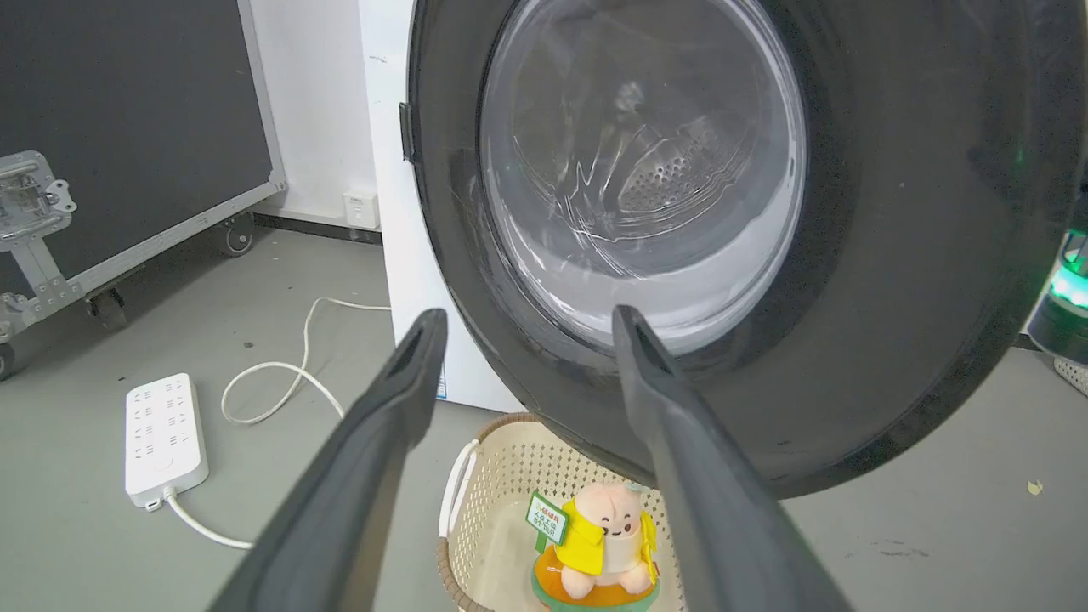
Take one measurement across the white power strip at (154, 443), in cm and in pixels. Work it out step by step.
True size ≈ 10.6 cm
Endpoints: (126, 449), (201, 435)
Size in the image = √((201 − 126)² + (449 − 435)²) = 76 px
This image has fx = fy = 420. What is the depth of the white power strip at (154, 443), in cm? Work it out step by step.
Depth = focal length × true size ÷ size in the image = 420 × 10.6 ÷ 76 = 58.6 cm
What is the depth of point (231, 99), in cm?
96.7
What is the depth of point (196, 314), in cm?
91.3
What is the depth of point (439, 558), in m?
0.383
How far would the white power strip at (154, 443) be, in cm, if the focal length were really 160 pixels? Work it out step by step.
Depth = focal length × true size ÷ size in the image = 160 × 10.6 ÷ 76 = 22.3 cm
